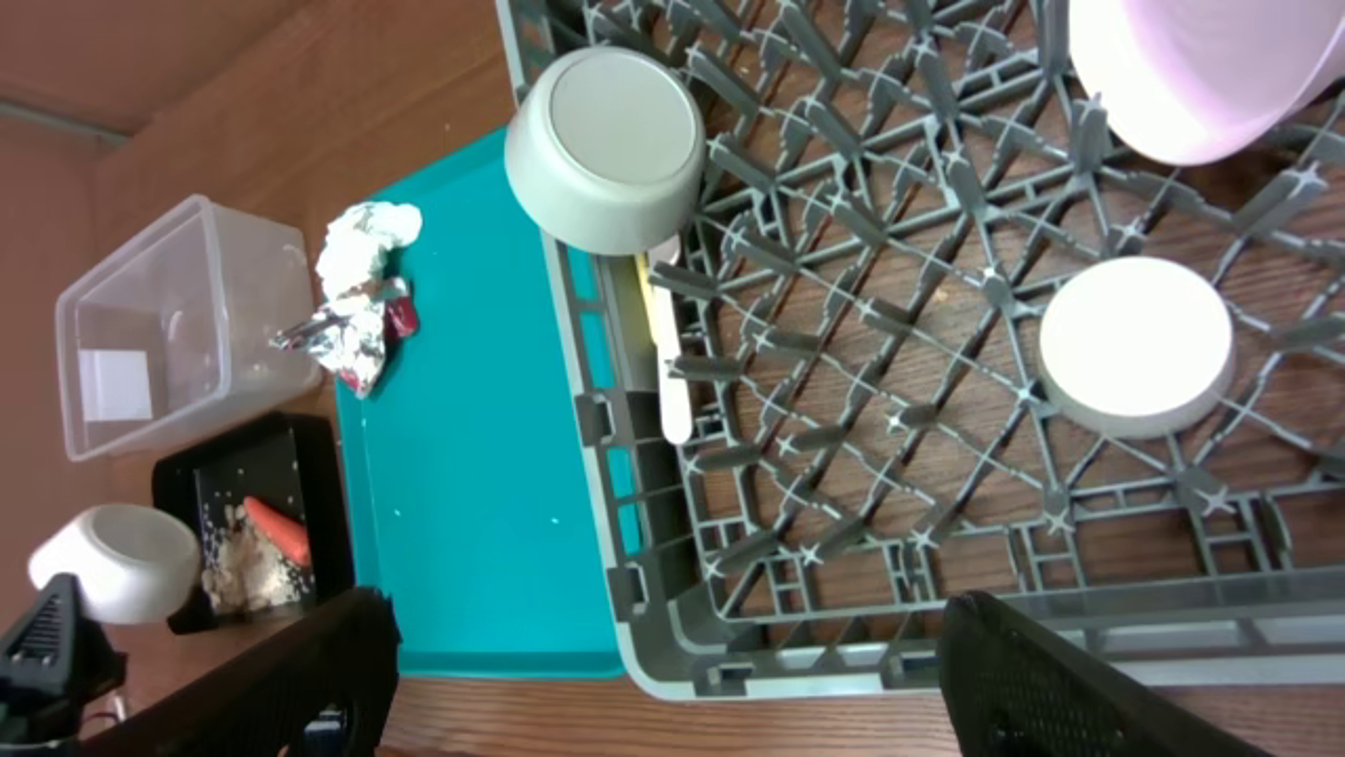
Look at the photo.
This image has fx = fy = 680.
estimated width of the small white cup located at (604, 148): 10.2 centimeters
